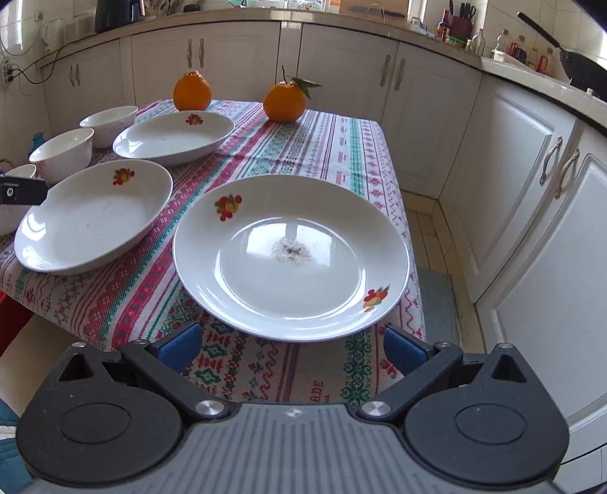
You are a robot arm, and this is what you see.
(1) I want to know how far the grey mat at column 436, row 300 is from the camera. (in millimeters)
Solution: 899 mm
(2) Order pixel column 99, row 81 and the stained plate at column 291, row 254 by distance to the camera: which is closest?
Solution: The stained plate at column 291, row 254
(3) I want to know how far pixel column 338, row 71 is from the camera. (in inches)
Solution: 35.7 in
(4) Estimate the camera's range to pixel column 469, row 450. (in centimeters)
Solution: 3.6 cm
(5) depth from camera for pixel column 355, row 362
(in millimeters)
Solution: 171 mm
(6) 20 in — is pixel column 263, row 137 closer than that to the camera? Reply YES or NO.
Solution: YES
